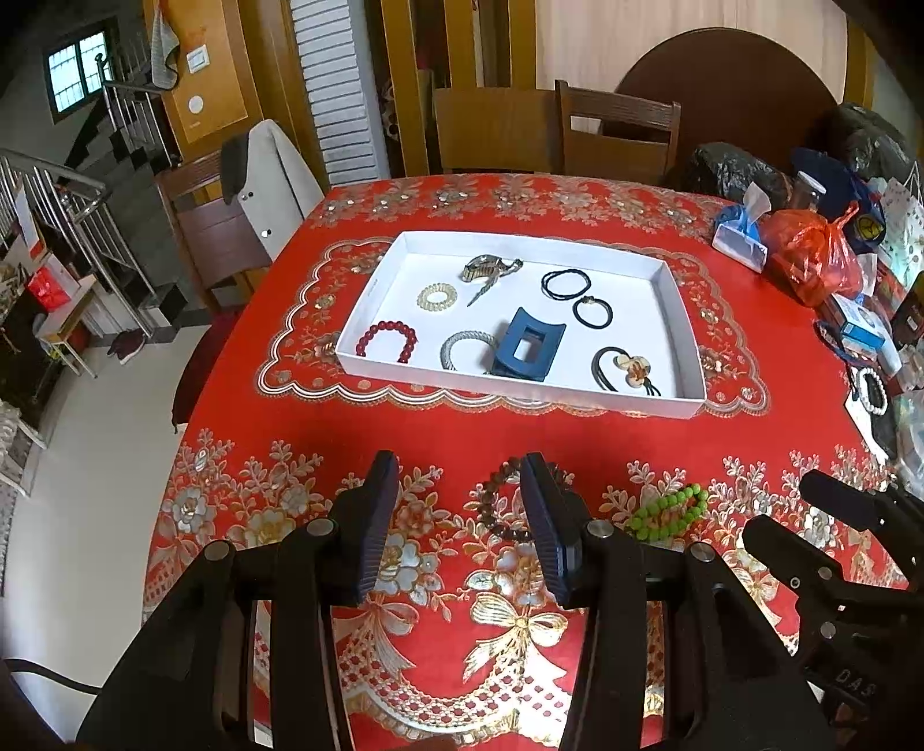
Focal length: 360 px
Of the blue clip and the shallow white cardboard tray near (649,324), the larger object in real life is the shallow white cardboard tray.
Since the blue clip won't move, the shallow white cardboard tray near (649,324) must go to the left in the image to meet it.
